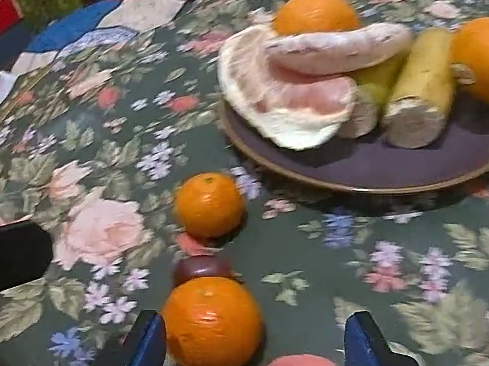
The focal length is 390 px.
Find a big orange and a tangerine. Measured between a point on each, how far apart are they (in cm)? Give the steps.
Big orange: pixel (212, 319), depth ≈ 13.0 cm
Tangerine: pixel (209, 208), depth ≈ 18.1 cm
Gap in the image plane ≈ 4.1 cm
Depth gap = 18.1 − 13.0 = 5.1 cm
Straight-line distance = √(gap in the image plane² + depth gap²) = √(4.1² + 5.1²) = 6.5 cm
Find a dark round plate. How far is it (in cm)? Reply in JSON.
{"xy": [479, 137], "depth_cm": 19.9}
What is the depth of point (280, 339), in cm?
14.9
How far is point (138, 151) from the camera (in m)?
0.25
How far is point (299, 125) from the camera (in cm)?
20.5
